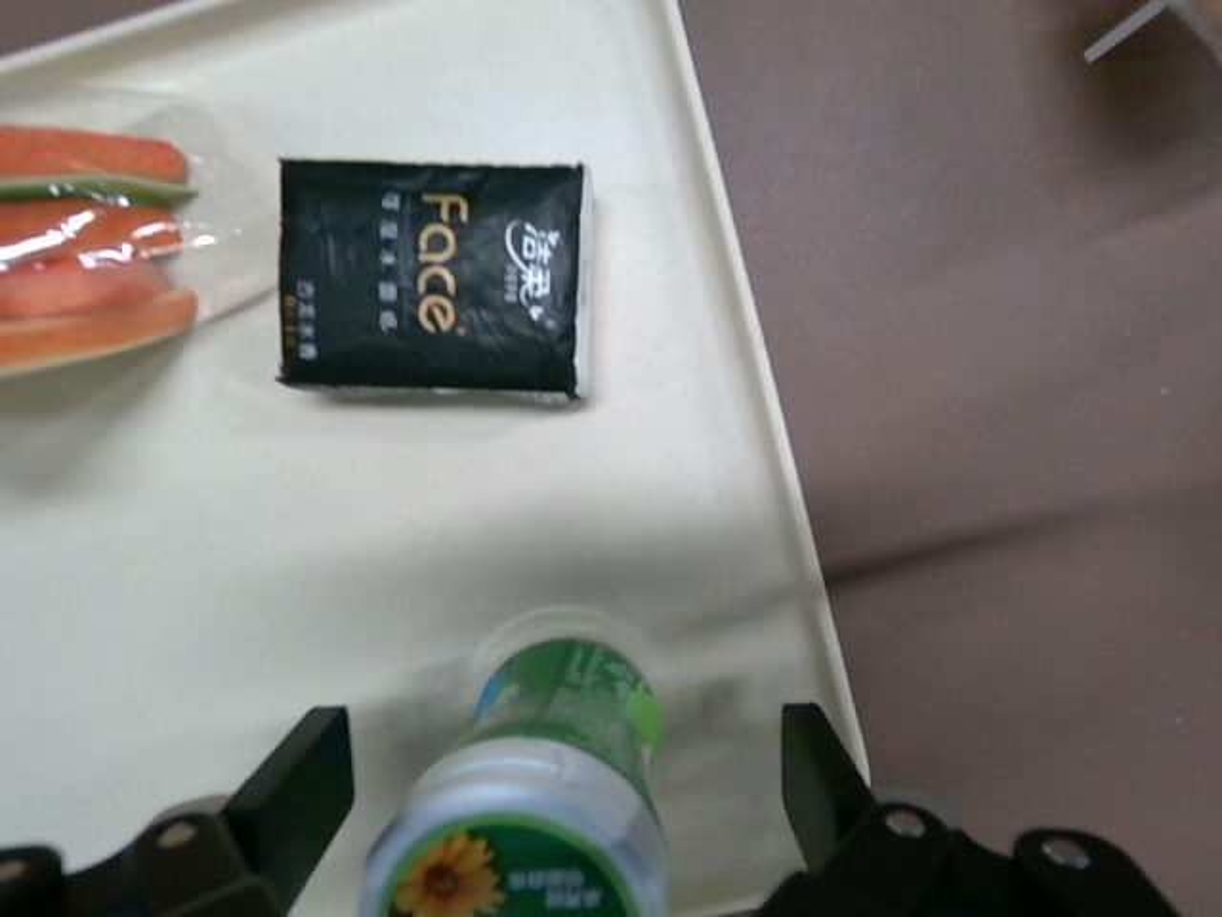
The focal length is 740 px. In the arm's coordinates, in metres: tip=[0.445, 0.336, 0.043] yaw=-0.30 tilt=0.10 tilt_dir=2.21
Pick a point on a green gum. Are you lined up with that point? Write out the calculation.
Green gum: pixel (533, 803)
Going straight down, the gripper lands at: (573, 712)
Gap right in the image ≈ -0.002 m
Gap up in the image ≈ -0.001 m
Image right, in the arm's axes = (cos(yaw), sin(yaw)) = (cos(-0.30), sin(-0.30)) = (0.955, -0.296)
Image up, in the arm's axes = (-sin(yaw), cos(yaw)) = (0.296, 0.955)
Move = gap right × image right + gap up × image up = -0.002 × (0.955, -0.296) + (-0.001) × (0.296, 0.955) = (-0.002, 0.000) m
Target = tip + move = (0.445, 0.336) + (-0.002, 0.000) = (0.443, 0.336) m
Distance to move = √((-0.002)² + 0.000²) = 0.002 m
Lined up (within 0.02 m)? 0.002 < 0.02, so yes
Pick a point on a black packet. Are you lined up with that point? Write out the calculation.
Black packet: pixel (434, 279)
Going straight down, the gripper lands at: (573, 712)
Gap right in the image ≈ -0.032 m
Gap up in the image ≈ 0.095 m
Image right, in the arm's axes = (cos(yaw), sin(yaw)) = (cos(-0.30), sin(-0.30)) = (0.955, -0.296)
Image up, in the arm's axes = (-sin(yaw), cos(yaw)) = (0.296, 0.955)
Move = gap right × image right + gap up × image up = -0.032 × (0.955, -0.296) + 0.095 × (0.296, 0.955) = (-0.002, 0.100) m
Target = tip + move = (0.445, 0.336) + (-0.002, 0.100) = (0.443, 0.436) m
Distance to move = √((-0.002)² + 0.100²) = 0.100 m
Lined up (within 0.02 m)? 0.100 ≥ 0.02, so no
